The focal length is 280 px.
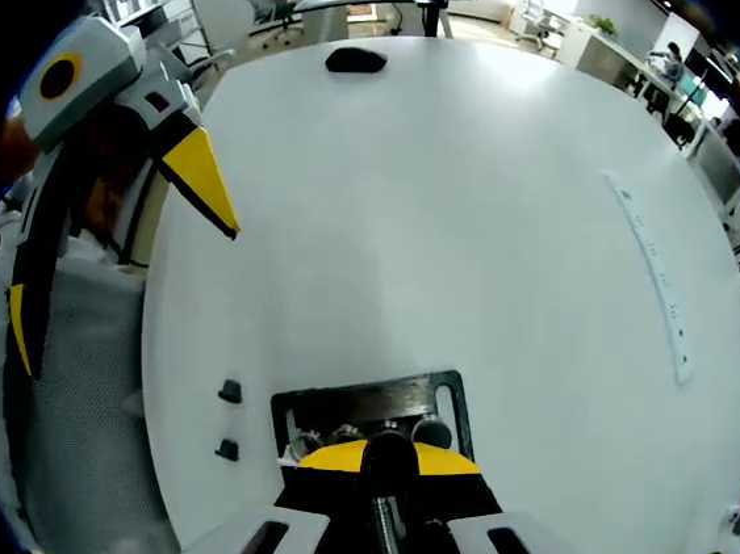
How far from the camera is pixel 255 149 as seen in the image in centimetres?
28.9

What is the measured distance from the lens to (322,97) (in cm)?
32.6

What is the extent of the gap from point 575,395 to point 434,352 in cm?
13.3

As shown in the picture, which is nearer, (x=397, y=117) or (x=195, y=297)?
(x=195, y=297)

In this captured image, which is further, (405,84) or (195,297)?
(405,84)

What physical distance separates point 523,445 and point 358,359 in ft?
0.48

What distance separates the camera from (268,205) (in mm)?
251

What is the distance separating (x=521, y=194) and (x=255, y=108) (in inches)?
14.46

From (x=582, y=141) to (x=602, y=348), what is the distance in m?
0.32

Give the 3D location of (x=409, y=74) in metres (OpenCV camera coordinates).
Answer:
(0.056, -0.322, 0.350)

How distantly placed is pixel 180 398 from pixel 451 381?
225 mm

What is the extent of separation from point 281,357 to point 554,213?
0.952 feet

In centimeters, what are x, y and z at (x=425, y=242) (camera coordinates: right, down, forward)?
(4.5, -2.9, 22.8)

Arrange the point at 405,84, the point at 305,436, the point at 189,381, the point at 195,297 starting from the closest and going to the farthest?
the point at 305,436 < the point at 189,381 < the point at 195,297 < the point at 405,84

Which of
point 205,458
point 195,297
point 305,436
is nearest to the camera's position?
point 305,436

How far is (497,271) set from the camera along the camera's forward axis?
216mm

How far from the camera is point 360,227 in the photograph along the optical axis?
9.27 inches

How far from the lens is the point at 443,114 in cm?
30.1

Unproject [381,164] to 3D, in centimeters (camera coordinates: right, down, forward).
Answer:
(1.1, -11.4, 26.5)

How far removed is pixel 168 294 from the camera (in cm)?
22.1

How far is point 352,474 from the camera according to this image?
7.0 cm

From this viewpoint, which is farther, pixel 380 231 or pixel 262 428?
pixel 380 231

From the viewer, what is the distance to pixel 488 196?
24.7 cm
